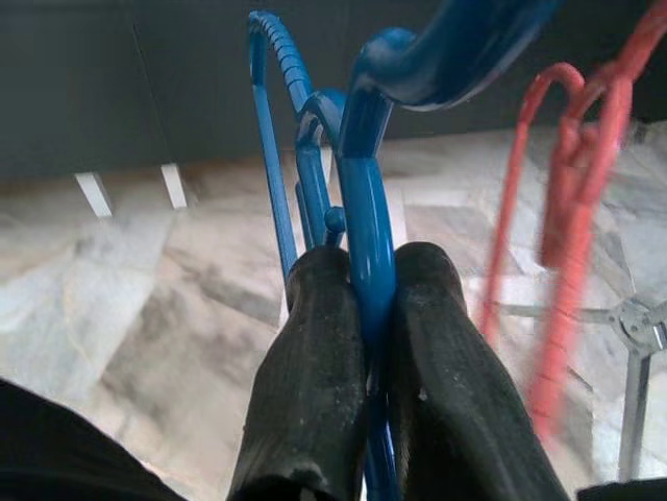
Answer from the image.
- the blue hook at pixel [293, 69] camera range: 5.5 in
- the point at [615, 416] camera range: 32.4 in
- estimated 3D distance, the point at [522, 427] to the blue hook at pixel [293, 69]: 5.0 in
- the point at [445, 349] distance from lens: 2.5 in
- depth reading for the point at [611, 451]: 30.6 in
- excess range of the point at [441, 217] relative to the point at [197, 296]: 8.6 in
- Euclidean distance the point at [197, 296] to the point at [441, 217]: 26.5 in
